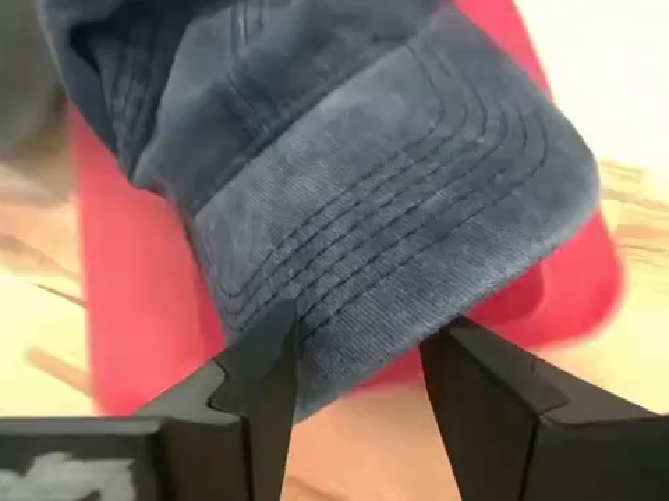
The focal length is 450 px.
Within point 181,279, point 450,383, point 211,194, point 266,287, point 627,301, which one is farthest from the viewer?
point 181,279

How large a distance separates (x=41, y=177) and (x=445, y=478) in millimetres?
300

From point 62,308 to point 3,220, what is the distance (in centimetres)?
8.5

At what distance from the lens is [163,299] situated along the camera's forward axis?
249 mm

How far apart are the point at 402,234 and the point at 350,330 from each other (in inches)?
0.95

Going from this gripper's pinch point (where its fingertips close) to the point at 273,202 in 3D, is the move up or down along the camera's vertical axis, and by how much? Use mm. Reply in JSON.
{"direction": "up", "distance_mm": 31}

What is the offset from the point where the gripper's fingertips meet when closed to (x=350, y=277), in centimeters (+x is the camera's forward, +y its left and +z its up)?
(-0.7, 0.5, 1.3)

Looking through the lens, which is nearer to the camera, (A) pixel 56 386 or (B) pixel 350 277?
(B) pixel 350 277

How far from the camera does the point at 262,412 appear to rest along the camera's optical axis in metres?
0.067

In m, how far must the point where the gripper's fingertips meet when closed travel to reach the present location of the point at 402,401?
0.107

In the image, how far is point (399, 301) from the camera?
9.8 cm

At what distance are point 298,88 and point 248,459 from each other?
0.103 metres

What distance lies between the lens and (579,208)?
95mm

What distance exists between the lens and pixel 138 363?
24.7 centimetres

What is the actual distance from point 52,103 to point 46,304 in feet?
0.399

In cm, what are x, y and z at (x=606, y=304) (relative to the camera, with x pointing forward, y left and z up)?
(18.6, -11.0, -2.2)

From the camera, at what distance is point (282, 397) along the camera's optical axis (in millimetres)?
81

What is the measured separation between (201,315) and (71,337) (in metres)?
0.091

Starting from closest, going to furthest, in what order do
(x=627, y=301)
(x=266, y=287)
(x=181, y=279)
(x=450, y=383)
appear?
(x=450, y=383) < (x=266, y=287) < (x=627, y=301) < (x=181, y=279)

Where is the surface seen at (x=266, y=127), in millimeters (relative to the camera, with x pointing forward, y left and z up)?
(132, 20, 36)

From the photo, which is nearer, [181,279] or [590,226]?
[590,226]

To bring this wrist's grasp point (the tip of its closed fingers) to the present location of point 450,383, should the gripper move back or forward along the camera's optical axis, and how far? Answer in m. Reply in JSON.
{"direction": "back", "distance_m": 0.022}

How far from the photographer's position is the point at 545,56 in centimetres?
21.1

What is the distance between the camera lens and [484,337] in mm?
85

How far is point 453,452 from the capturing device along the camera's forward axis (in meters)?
0.088

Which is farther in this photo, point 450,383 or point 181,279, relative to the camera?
point 181,279

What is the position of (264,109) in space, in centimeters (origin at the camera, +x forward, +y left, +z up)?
(13.3, 2.1, 4.1)
